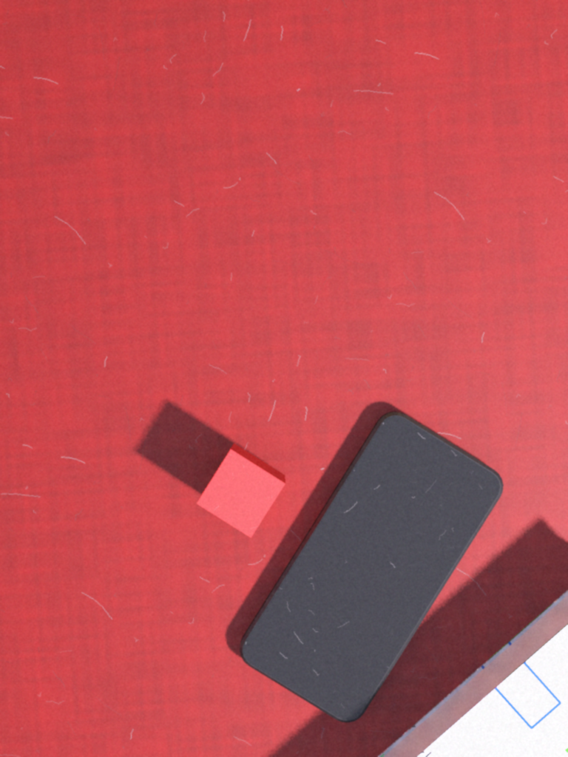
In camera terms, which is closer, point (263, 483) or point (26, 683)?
point (263, 483)

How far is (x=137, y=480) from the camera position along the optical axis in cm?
48.6

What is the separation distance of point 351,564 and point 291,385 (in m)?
0.090

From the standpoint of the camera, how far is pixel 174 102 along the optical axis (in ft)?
1.575

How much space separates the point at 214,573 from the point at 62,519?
3.08 inches

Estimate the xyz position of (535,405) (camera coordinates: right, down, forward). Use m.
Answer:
(0.121, 0.013, 0.485)

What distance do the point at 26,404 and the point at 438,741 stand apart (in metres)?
0.250

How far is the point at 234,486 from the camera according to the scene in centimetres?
45.7

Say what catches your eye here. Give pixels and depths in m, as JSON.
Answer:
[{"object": "cube", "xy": [242, 490], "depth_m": 0.457}]

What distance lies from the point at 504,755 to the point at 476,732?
0.017 meters

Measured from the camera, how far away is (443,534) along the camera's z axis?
0.479 metres

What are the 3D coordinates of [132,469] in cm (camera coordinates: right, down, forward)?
(-7.4, 4.4, 48.6)

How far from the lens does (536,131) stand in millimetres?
481

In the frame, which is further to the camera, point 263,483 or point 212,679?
point 212,679

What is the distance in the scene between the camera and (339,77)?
1.574 feet

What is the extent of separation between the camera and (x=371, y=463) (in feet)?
1.567

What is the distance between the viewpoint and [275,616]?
1.575 ft
